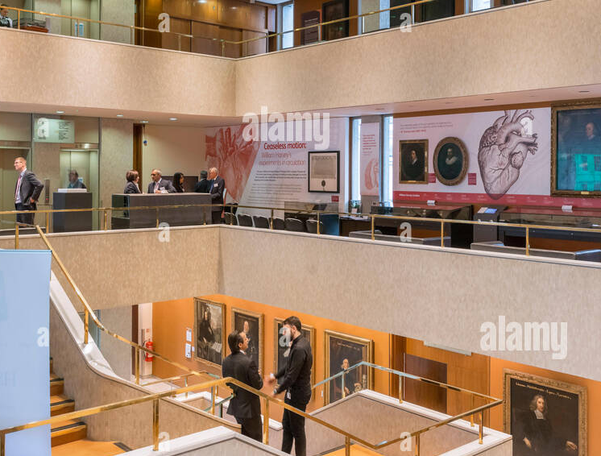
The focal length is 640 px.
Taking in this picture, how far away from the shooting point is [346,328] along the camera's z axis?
573 inches

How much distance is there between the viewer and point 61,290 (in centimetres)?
909

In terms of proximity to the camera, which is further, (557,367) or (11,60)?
(11,60)

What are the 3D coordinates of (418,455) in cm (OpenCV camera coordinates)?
(126, 242, 713)

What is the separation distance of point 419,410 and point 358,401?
1.12 metres

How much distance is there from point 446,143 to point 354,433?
731 centimetres

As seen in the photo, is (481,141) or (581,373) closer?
(581,373)

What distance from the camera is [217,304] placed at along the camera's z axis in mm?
17208

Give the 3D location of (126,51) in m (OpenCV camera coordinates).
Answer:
(-4.00, -4.07, 14.21)

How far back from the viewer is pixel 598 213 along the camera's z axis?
1200 centimetres

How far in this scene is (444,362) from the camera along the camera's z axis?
13.1 meters

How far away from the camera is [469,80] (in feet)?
37.5

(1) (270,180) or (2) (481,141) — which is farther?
(1) (270,180)

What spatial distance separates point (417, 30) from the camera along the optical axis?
12214 mm

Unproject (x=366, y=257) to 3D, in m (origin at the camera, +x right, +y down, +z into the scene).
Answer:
(1.15, 0.49, 11.15)

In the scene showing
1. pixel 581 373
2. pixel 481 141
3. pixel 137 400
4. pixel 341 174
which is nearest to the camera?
pixel 137 400

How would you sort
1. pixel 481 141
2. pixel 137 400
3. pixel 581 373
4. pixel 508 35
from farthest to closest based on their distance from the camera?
pixel 481 141 → pixel 508 35 → pixel 581 373 → pixel 137 400

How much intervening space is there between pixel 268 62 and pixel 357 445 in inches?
378

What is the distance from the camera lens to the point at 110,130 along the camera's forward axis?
16.3 m

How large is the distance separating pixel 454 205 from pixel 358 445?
22.3 ft

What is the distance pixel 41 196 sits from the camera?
14870 millimetres

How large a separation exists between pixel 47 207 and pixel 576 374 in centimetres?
1120

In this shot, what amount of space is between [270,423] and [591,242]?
5.76 m
